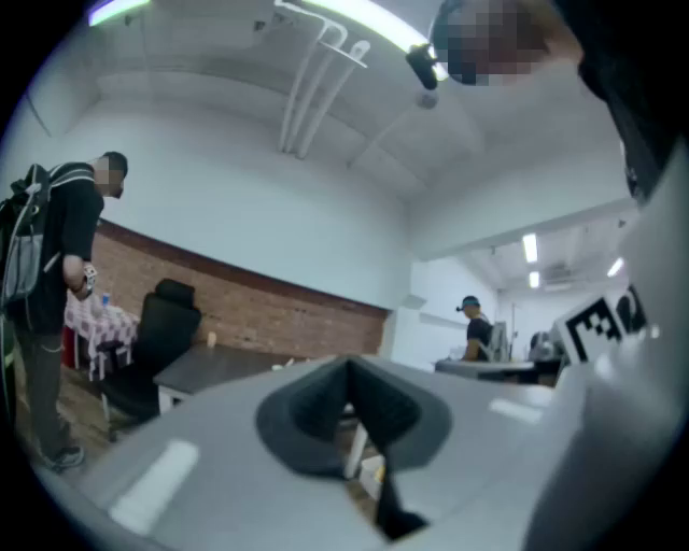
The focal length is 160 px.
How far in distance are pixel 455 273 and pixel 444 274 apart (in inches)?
21.05

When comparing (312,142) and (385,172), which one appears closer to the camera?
(312,142)

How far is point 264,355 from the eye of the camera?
109.7 cm

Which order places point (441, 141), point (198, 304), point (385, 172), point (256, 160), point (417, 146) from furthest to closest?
point (385, 172)
point (417, 146)
point (441, 141)
point (256, 160)
point (198, 304)

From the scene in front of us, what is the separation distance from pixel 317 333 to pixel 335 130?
211.7 centimetres

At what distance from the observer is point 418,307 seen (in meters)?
1.884

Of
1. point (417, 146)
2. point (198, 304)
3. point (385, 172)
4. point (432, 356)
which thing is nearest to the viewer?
point (198, 304)

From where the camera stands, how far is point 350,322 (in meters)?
1.641

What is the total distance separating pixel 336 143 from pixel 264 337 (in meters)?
2.141

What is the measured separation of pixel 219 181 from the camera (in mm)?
1051

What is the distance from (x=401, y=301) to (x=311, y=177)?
5.421 feet

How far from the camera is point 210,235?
1.000 m

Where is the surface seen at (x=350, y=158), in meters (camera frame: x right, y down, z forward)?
(0.076, -1.429, 1.753)

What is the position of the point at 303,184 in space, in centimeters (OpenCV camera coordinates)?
(-40.3, -88.3, 144.8)

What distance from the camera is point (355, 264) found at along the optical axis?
1.623 m

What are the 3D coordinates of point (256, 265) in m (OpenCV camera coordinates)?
(-0.671, -0.070, 1.157)

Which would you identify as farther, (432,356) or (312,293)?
(432,356)

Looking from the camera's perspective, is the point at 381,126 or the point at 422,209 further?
the point at 422,209

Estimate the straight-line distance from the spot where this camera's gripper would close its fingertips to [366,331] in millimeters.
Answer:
1732

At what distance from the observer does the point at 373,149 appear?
153.4 centimetres

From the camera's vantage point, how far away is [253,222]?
118.1cm

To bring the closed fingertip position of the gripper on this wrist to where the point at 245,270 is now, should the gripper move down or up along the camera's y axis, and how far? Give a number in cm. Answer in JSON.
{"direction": "up", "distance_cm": 8.4}

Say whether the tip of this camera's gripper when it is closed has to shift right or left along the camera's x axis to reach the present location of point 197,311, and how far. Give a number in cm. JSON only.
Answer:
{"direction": "left", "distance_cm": 105.7}

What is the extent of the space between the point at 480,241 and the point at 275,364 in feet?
6.630

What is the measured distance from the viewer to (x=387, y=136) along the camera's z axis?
1.445m

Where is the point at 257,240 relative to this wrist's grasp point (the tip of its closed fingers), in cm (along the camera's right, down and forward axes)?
(-69.2, -32.2, 107.4)

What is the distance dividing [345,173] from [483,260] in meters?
3.951
